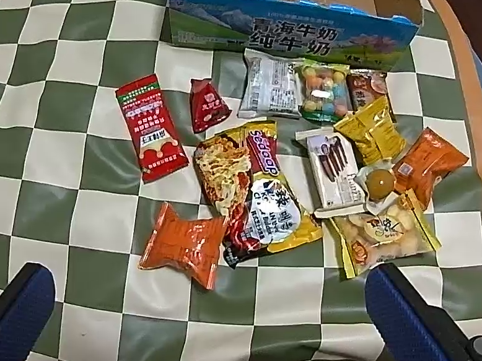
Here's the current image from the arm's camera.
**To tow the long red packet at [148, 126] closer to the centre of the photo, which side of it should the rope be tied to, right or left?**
right

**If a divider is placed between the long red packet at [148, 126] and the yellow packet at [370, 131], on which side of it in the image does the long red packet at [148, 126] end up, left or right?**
left

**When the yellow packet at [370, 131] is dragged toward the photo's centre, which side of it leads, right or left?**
left

